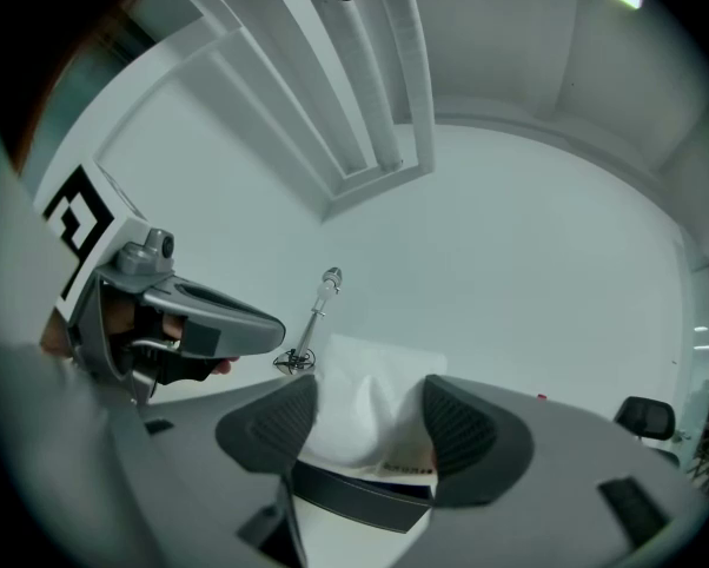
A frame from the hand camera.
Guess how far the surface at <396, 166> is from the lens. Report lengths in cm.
90 cm.

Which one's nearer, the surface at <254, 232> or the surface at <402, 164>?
The surface at <254, 232>.

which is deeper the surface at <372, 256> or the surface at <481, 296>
The surface at <372, 256>.

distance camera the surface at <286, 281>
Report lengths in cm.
88 cm.

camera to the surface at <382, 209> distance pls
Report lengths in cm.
86 cm.

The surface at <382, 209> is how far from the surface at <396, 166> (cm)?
31 cm.

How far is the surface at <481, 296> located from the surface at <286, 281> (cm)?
88 cm.

